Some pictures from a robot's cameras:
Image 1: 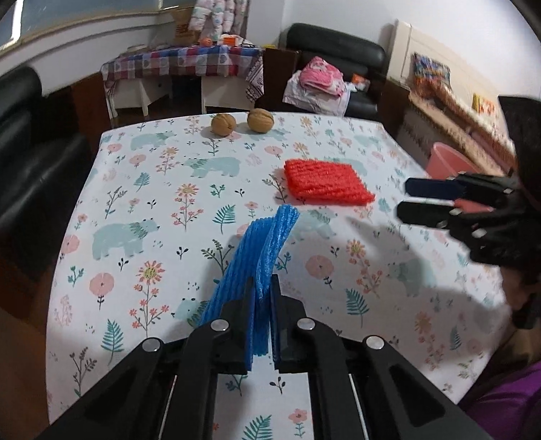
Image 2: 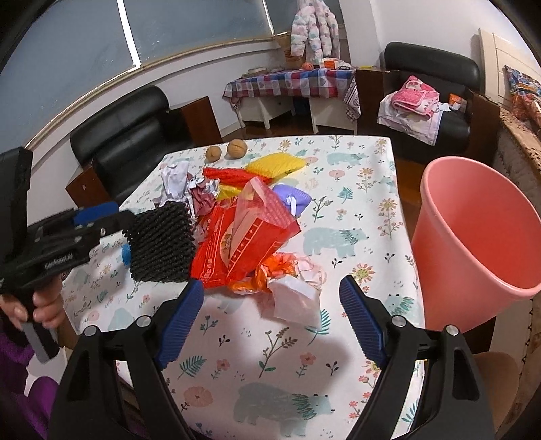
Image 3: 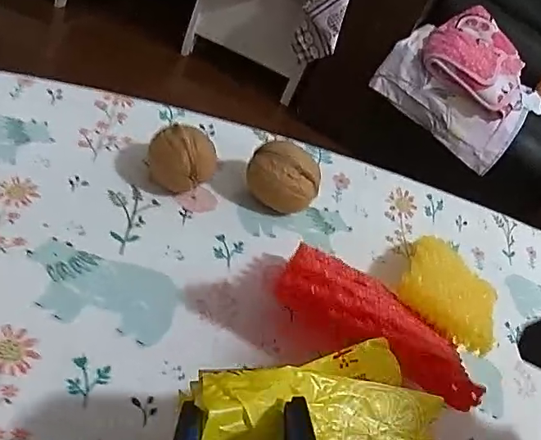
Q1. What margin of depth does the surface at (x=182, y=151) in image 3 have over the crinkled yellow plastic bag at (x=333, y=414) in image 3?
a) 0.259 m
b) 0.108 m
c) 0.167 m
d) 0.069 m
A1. b)

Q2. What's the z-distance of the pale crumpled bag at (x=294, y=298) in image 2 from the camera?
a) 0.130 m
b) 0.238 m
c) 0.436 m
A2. a)

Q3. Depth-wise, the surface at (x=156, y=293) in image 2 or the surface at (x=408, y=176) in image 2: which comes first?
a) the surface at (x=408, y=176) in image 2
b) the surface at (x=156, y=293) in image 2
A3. b)

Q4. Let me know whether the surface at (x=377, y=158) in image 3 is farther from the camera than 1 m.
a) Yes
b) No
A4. a)

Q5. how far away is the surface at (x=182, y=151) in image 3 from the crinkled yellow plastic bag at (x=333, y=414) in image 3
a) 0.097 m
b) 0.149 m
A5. b)

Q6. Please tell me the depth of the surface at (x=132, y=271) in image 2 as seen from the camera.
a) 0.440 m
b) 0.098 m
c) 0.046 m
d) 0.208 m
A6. d)

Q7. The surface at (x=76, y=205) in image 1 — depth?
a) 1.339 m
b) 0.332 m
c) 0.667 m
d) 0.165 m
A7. d)

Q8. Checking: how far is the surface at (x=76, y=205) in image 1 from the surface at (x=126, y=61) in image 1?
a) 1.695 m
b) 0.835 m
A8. a)

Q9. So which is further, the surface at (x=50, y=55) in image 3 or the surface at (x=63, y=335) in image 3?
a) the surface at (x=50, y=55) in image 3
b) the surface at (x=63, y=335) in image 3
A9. a)

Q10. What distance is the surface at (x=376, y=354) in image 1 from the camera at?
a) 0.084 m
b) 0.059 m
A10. b)

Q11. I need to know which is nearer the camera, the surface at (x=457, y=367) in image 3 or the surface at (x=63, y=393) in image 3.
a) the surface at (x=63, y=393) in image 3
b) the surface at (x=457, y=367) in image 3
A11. a)

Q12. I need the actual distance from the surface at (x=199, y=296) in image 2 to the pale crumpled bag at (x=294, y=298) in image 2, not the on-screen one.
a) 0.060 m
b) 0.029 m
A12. a)

